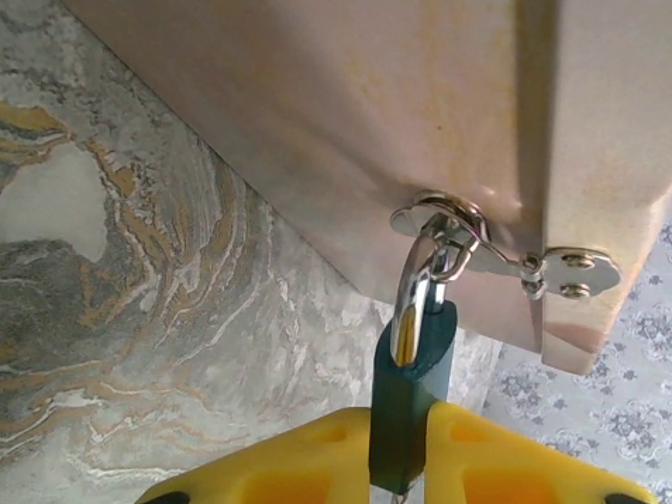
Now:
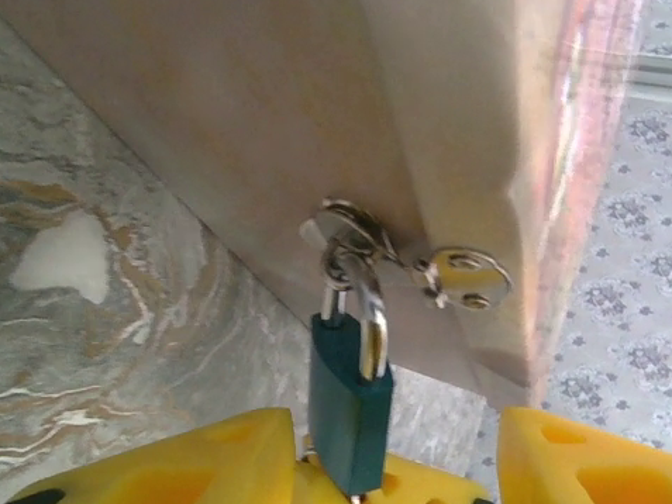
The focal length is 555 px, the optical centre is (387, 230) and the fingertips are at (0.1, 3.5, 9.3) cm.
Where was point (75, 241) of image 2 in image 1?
[64, 183]
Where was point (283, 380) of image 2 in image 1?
[302, 352]
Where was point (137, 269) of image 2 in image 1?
[141, 221]
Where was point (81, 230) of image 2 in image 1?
[71, 169]
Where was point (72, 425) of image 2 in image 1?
[67, 408]
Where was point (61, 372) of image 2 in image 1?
[51, 345]
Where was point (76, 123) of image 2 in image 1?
[62, 28]
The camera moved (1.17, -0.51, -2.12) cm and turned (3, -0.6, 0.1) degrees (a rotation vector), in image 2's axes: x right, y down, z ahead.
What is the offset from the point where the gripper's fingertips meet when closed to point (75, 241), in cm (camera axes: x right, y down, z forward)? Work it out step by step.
Same point in image 1: (64, 183)
Lens distortion: small
With the camera's turn undone = (64, 183) rotated by (-3, 0.6, -0.1) degrees = (73, 213)
Shift in y = 213 − 241 = -28 px
Pixels from centre = 213 − 230 = -17 px
Depth = (focal length × move down − pixels from centre × move ahead) ÷ shift = (555 × (-0.51) − (-17) × (-2.12)) ÷ (-28) = (-283.05 − 36.04) ÷ (-28) = -319.09 ÷ (-28) = 11.4 cm
Right of the camera = (x − centre x) × depth ÷ focal length = (75 − 387) × 11.4 ÷ 555 = -6.4 cm
Down from the camera = (y − centre y) × depth ÷ focal length = (241 − 230) × 11.4 ÷ 555 = 0.2 cm
Offset = (right, down, depth) − fingertips = (-6.4, 0.2, 11.4) − (0.1, 3.5, 9.3) = (-6.5, -3.3, 2.1) cm
Would the fingertips close on that exact spot? no
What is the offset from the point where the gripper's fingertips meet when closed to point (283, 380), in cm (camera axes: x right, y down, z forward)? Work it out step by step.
Same point in image 1: (302, 352)
Lens distortion: small
With the camera's turn undone = (302, 352) rotated by (-3, 0.6, -0.1) degrees = (307, 383)
Shift in x = 307 − 283 = 24 px
Pixels from centre = 307 − 387 = -80 px
Depth = (focal length × move right − pixels from centre × move ahead) ÷ shift = (555 × 1.17 − (-80) × (-2.12)) ÷ 24 = (649.35 − 169.6) ÷ 24 = 479.75 ÷ 24 = 20.0 cm
Right of the camera = (x − centre x) × depth ÷ focal length = (283 − 387) × 20.0 ÷ 555 = -3.7 cm
Down from the camera = (y − centre y) × depth ÷ focal length = (380 − 230) × 20.0 ÷ 555 = 5.4 cm
Offset = (right, down, depth) − fingertips = (-3.7, 5.4, 20.0) − (0.1, 3.5, 9.3) = (-3.8, 1.9, 10.7) cm
Would the fingertips close on that exact spot? no
